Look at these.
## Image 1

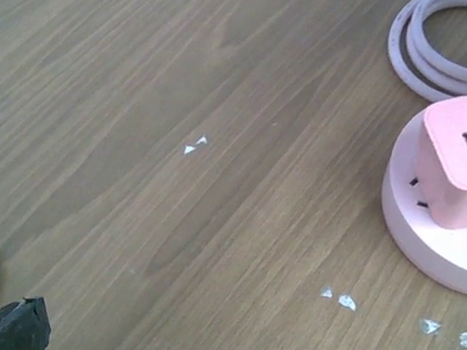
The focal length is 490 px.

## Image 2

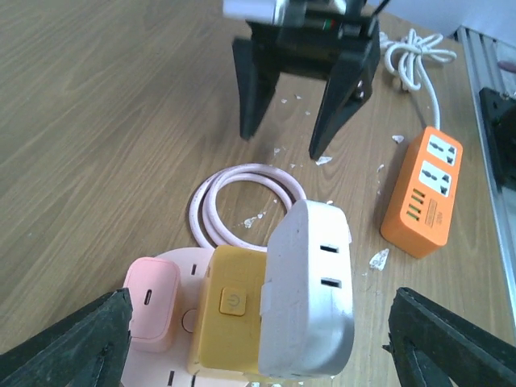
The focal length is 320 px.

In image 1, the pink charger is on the right.
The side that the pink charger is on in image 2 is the left.
